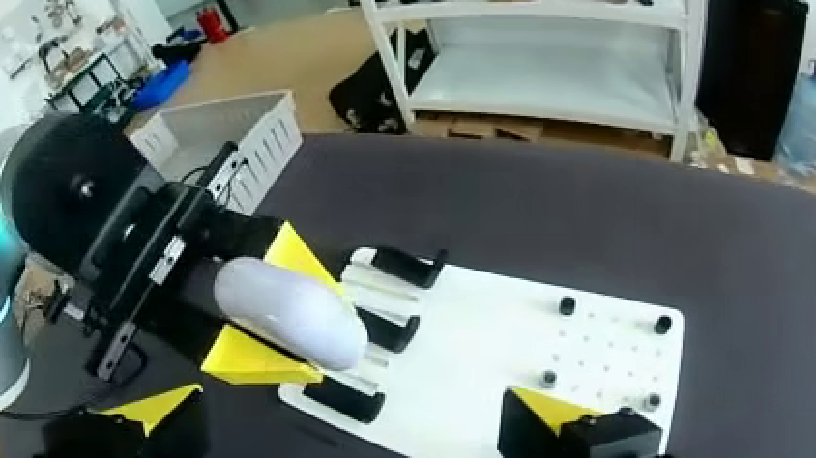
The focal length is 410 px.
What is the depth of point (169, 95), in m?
3.372
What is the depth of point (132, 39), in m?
3.547
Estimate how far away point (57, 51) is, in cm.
284.0
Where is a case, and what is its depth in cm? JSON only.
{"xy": [289, 312], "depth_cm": 12.6}
